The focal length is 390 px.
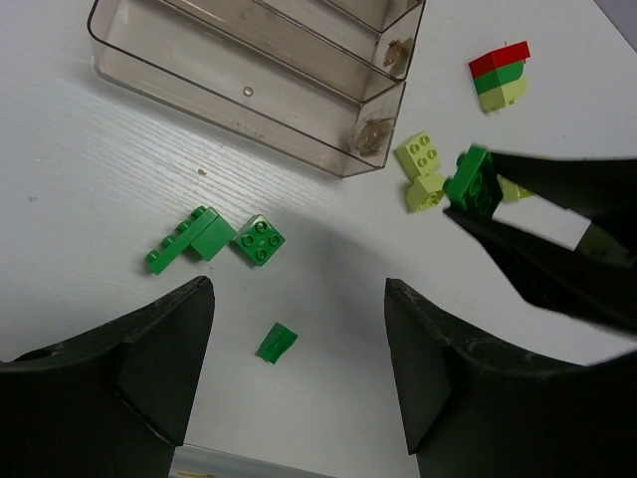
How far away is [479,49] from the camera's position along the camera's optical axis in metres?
0.457

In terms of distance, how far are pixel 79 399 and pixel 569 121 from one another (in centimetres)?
63.9

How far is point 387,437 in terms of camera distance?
1.318 ft

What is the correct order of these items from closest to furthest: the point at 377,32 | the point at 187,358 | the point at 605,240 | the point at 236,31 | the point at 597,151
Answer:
the point at 187,358 < the point at 605,240 < the point at 236,31 < the point at 377,32 < the point at 597,151

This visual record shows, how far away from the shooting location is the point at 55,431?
0.061m

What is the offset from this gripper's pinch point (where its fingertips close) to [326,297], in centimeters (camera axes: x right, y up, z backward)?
(2.0, -3.5, -22.2)

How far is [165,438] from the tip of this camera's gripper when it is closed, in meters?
0.067

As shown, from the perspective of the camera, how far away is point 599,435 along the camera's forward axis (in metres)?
0.042

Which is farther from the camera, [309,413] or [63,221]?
[309,413]

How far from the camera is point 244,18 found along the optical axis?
334 mm

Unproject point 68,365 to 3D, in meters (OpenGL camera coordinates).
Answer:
(-0.041, -0.021, -0.066)

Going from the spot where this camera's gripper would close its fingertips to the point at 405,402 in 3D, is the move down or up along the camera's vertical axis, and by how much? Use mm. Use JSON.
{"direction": "down", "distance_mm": 31}

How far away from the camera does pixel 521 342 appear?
0.488m

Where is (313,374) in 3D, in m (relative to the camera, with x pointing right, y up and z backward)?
(0.002, -0.124, -0.365)

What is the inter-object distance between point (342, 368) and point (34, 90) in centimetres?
34.0

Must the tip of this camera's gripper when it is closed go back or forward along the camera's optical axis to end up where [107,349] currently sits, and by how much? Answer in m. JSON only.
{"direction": "back", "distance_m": 0.071}

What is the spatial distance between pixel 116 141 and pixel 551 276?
0.982 feet

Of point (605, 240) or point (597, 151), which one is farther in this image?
point (597, 151)

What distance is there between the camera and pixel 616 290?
163 millimetres

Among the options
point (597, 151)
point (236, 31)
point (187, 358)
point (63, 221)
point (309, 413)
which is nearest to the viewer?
point (187, 358)

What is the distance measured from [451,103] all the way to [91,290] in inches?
15.92

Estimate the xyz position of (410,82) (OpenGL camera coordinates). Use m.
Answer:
(0.106, 0.171, -0.414)

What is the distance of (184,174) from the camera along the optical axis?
31.7 centimetres

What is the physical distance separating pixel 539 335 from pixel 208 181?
45.5 cm

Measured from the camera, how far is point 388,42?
0.373 m

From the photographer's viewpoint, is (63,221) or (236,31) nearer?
(63,221)

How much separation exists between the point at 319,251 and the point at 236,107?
5.81 inches
